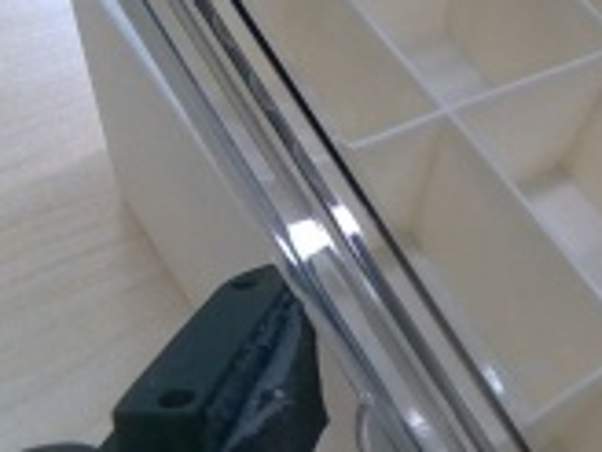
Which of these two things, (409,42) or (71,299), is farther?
(409,42)

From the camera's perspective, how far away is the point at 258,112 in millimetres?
97

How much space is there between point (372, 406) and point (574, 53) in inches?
5.98

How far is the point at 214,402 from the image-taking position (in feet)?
0.24

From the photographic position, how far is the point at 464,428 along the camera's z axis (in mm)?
76

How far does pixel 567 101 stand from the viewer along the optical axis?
0.19 metres

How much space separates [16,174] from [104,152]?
2.0 cm

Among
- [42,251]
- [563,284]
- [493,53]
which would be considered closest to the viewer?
[563,284]

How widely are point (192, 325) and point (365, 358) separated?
0.02 m

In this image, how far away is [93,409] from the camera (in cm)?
17.4

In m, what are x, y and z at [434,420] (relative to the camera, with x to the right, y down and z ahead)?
(0.013, 0.019, 0.077)

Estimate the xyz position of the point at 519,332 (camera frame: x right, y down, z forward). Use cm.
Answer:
(4.8, 2.4, 17.2)

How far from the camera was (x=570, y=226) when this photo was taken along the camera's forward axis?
0.701ft

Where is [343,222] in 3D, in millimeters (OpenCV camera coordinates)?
(5, 0, 88)

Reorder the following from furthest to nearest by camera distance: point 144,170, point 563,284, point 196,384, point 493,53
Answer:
point 493,53 > point 144,170 > point 563,284 > point 196,384

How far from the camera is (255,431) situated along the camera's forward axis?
7.8cm

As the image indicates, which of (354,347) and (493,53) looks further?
(493,53)

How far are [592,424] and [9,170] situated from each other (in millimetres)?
146

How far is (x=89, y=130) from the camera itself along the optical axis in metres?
0.21

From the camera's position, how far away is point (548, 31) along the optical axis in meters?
0.21

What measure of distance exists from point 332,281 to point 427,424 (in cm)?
1.8

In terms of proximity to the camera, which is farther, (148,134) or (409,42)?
(409,42)

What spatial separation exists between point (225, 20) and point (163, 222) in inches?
3.17
